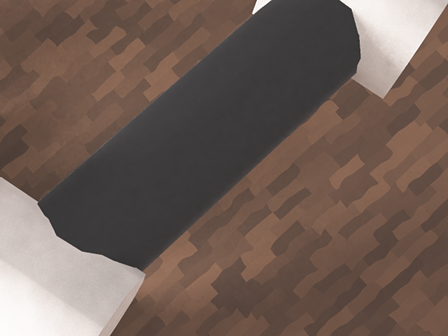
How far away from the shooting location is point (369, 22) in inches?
34.75

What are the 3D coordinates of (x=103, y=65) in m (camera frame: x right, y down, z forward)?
(-0.115, -0.098, 1.180)

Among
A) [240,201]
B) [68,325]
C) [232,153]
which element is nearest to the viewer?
[68,325]

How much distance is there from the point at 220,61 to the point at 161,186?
0.104m

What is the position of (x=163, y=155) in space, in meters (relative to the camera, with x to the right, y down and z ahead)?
(-0.040, -0.008, 0.824)

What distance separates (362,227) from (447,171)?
0.322ft

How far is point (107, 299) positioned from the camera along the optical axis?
776 millimetres

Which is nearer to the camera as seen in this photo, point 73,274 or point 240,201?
point 73,274

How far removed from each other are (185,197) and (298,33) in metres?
0.144

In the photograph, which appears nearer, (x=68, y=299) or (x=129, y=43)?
(x=68, y=299)

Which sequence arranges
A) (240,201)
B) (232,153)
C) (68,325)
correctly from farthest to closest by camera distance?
(240,201) > (232,153) > (68,325)

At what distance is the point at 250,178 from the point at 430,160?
0.172 meters

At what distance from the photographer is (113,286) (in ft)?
2.571

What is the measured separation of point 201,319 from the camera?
1.151m

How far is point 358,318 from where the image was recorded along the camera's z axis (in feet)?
3.786

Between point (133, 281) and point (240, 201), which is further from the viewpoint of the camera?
point (240, 201)

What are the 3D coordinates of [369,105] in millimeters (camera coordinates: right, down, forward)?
(139, -60, 1180)

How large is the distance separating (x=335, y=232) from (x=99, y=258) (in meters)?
0.410

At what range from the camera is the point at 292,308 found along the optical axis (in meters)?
1.154

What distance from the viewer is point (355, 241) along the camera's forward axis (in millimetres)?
1163

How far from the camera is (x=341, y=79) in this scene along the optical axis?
89.7 cm

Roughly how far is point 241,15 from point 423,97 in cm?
19.0

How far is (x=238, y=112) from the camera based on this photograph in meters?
0.844
